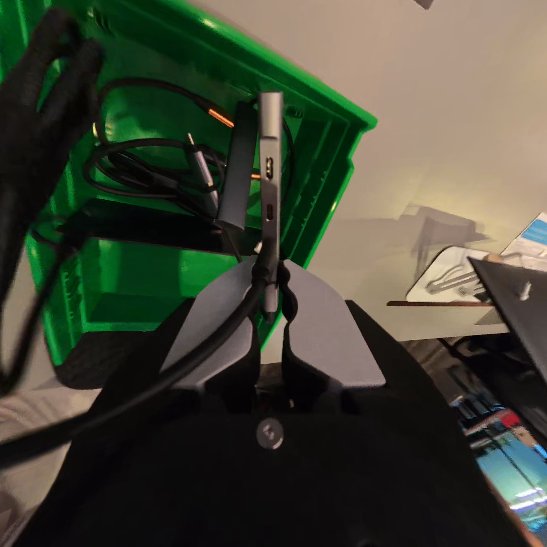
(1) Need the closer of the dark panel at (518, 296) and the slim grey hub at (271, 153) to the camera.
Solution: The slim grey hub.
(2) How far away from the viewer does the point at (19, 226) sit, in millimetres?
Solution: Approximately 100 millimetres.
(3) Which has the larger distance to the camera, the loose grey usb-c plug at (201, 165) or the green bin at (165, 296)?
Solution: The green bin, by depth.
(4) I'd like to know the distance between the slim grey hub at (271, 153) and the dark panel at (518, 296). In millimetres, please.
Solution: Somewhere around 488 millimetres.
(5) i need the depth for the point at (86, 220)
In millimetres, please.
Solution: 185 millimetres, roughly.
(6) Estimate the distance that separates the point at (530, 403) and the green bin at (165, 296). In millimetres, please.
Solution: The distance is about 1697 millimetres.
